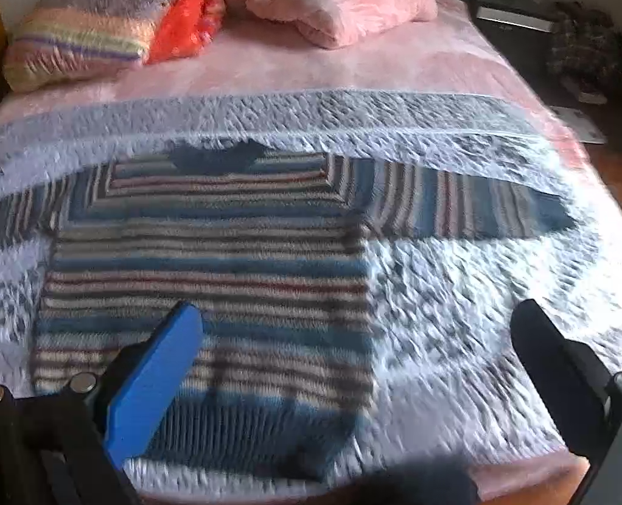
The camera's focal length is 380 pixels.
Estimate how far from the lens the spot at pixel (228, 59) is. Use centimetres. Roughly 88.1 cm.
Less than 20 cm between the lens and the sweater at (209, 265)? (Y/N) N.
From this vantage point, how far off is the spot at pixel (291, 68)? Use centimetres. Close to 85.2 cm.
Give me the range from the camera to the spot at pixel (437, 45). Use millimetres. Around 961 mm.
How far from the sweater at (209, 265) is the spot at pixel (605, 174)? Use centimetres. approx 168.6 cm
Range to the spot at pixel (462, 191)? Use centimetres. 60.0 cm, roughly.
